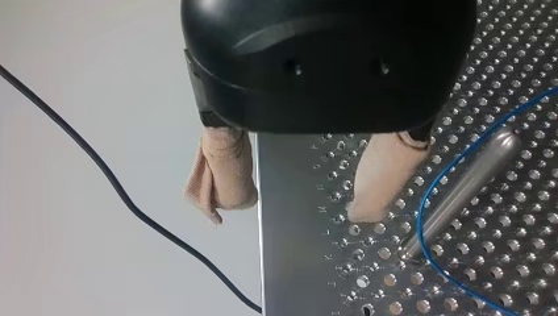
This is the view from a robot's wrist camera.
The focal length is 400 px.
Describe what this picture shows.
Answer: A black gripper with two tan-covered fingers hangs over the edge of a metal surface full of holes, with a silver rod, a blue cable and a black cable nearby.
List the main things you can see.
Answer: Black gripper, tan-covered fingers, silver rod, blue cable, black cable, metal surface with holes
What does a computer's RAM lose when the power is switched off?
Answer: The data stored in it
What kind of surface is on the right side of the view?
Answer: A metal surface with many holes
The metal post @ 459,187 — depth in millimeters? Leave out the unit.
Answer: 209
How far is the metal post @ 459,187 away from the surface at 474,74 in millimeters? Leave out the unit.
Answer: 236
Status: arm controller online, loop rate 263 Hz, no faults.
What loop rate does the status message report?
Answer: 263 Hz
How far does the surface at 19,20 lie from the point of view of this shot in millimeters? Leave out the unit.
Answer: 449
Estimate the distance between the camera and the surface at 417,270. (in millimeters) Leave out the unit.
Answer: 298
